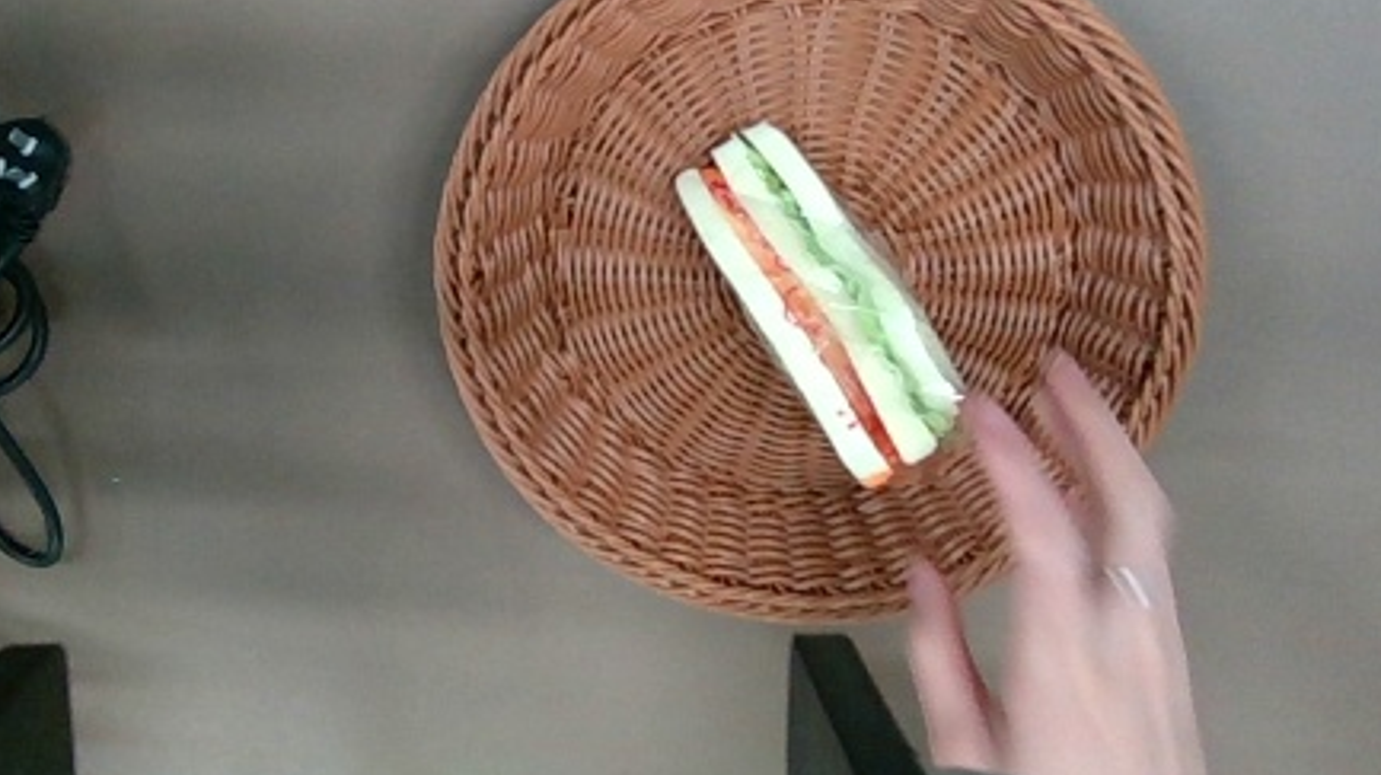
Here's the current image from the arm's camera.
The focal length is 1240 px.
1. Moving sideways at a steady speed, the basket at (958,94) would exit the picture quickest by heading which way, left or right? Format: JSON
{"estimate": "right"}
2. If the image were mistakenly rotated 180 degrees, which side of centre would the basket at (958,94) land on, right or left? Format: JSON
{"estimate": "left"}
